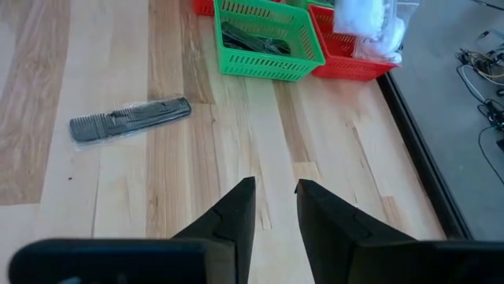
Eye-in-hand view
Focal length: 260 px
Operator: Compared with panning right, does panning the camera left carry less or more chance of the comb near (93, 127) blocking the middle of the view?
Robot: more
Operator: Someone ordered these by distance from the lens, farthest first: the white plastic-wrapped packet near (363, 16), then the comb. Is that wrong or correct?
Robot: correct
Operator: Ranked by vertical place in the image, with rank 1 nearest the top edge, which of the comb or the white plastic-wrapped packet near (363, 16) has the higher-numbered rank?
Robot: the comb
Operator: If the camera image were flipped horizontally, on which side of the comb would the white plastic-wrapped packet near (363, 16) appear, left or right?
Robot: left
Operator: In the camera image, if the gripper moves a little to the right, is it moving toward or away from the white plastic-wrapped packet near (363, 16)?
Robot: toward
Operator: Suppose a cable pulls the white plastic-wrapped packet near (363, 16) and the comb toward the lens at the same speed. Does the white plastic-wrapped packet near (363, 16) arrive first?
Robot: no
